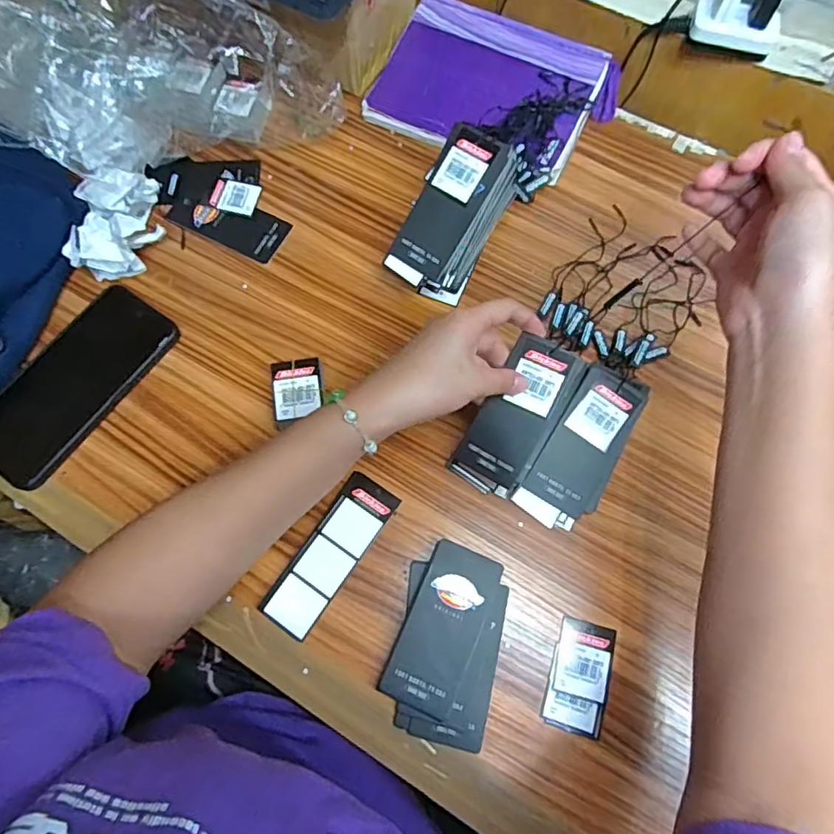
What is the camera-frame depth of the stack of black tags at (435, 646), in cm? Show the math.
Opposite edges: (469, 548), (420, 739)
Physical size across the view ≈ 13.6 cm
Apparent size = sqrt((469 - 420)^2 + (739 - 548)^2) = 197 px
Focal length ≈ 560 px
Depth = focal length * physical size / apparent size = 560 * 13.6 / 197 = 38.7 cm
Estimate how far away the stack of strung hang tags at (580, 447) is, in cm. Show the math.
Opposite edges: (628, 379), (540, 523)
Physical size across the view ≈ 12.9 cm
Apparent size = sqrt((628 - 540)^2 + (523 - 379)^2) = 169 px
Depth = focal length * physical size / apparent size = 560 * 12.9 / 169 = 42.7 cm
